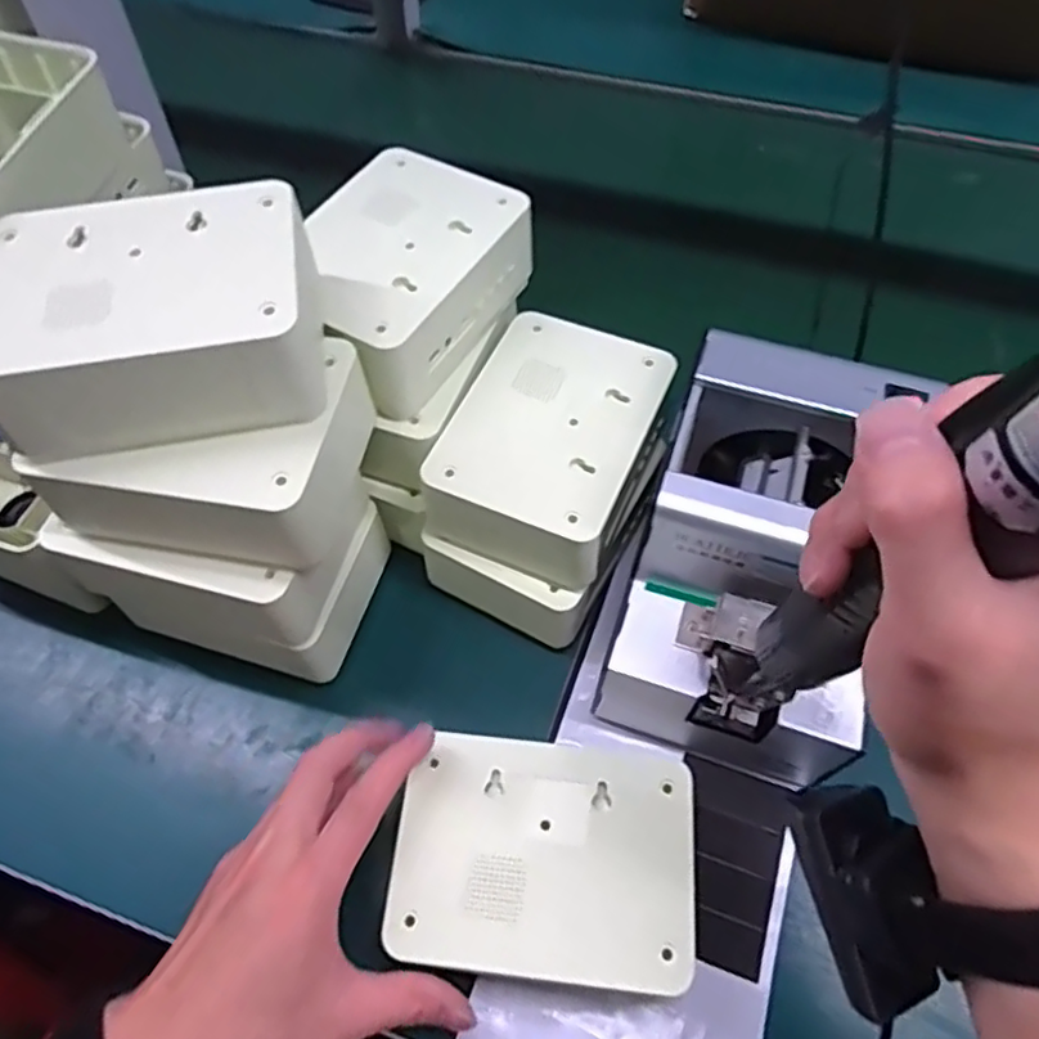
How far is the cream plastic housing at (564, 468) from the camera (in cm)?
44.2
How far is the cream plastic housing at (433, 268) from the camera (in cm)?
43.4
